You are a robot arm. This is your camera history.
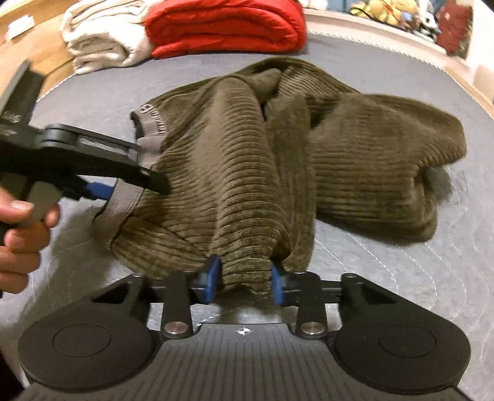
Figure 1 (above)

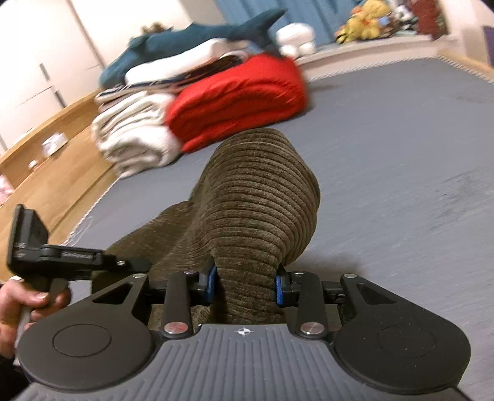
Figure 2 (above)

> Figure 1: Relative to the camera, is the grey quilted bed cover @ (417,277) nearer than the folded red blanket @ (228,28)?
yep
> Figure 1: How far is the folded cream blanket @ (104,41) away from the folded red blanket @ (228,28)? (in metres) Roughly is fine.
about 0.55 metres
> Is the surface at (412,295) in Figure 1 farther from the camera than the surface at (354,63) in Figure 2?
nope
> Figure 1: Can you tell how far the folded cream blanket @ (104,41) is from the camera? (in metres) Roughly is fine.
about 0.66 metres
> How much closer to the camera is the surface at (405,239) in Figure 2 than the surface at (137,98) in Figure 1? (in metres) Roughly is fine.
0.22 metres
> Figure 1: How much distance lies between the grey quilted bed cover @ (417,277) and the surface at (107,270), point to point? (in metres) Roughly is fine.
about 0.36 metres
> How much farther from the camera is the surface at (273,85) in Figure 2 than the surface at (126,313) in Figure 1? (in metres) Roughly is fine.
0.74 metres
